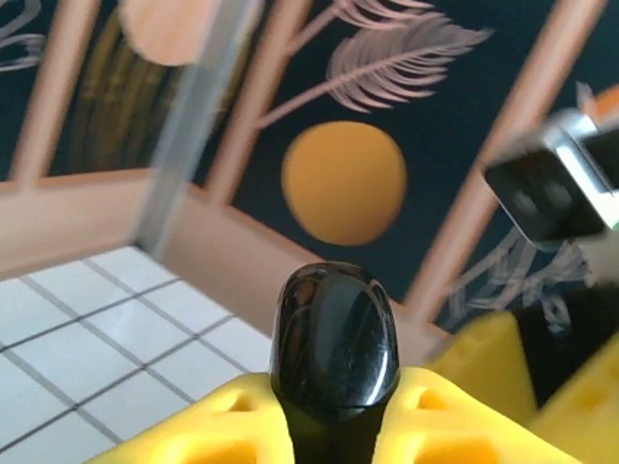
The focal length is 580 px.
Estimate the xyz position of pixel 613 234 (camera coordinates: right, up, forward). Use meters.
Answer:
(0.113, -0.001, 0.211)

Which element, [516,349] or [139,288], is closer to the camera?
[516,349]

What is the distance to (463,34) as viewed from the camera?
711mm

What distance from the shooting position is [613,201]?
0.635 ft

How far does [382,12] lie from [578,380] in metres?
0.674

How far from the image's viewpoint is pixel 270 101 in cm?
83.4

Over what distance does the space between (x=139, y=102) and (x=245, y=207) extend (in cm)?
21.7

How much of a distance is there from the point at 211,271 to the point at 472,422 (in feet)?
2.812

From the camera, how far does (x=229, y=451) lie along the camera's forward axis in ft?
0.240

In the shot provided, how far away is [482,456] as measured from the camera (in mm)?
68

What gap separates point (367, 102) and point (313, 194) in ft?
0.499

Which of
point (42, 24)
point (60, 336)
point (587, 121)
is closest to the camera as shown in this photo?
point (587, 121)

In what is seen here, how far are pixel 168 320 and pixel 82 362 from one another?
14.7 cm

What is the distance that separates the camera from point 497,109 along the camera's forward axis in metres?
0.712

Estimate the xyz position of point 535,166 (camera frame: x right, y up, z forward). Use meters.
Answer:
(0.080, 0.023, 0.201)

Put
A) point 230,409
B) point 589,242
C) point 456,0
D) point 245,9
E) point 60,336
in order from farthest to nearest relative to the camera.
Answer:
point 245,9 > point 456,0 > point 60,336 > point 589,242 > point 230,409

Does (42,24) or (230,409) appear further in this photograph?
(42,24)

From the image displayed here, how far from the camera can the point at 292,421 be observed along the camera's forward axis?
0.081 meters

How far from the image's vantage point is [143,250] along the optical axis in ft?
3.078

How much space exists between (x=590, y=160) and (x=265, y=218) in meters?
0.694

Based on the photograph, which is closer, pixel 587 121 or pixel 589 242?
pixel 587 121

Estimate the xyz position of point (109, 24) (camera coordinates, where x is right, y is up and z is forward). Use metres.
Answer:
(-0.232, 0.243, 0.661)

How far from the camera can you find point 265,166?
85.4cm
